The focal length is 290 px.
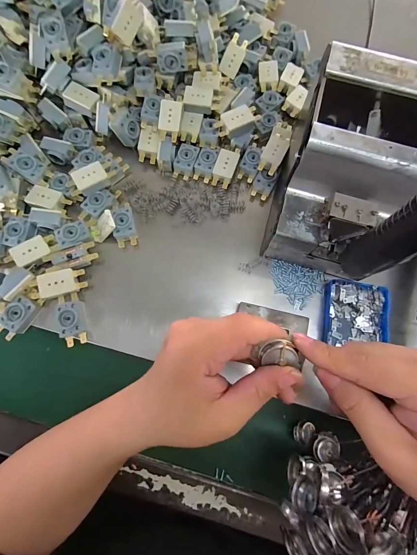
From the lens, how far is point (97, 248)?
0.36 metres

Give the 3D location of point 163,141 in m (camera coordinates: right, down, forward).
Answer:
(-0.058, -0.179, 0.374)

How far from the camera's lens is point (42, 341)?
35.5 centimetres

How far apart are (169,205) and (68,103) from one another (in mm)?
193

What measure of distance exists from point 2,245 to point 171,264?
0.20m

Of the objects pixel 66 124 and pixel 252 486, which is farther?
pixel 66 124

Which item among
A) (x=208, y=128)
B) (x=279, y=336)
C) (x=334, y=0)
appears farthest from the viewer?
(x=334, y=0)

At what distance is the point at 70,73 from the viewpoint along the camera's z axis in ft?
1.20

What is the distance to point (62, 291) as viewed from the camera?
0.33m

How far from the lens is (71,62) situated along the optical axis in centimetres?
36.2

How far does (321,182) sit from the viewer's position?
28.9 centimetres

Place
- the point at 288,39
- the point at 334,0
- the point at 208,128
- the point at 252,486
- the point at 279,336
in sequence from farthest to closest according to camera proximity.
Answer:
the point at 334,0
the point at 288,39
the point at 208,128
the point at 252,486
the point at 279,336

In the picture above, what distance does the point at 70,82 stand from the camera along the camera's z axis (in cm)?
37.0

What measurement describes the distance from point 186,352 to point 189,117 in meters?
0.34

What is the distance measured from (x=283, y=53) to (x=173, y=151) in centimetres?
23.1

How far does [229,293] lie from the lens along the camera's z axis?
1.209ft

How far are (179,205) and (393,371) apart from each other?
0.30 metres

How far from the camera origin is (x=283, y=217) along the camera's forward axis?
0.944 ft

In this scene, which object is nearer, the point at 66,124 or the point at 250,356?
the point at 250,356

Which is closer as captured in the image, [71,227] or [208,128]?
[71,227]

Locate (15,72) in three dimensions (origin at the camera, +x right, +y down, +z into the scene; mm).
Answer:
(-233, -249, 350)

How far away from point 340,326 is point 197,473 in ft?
0.77

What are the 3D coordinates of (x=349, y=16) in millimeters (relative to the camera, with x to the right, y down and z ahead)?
(236, -434, 458)
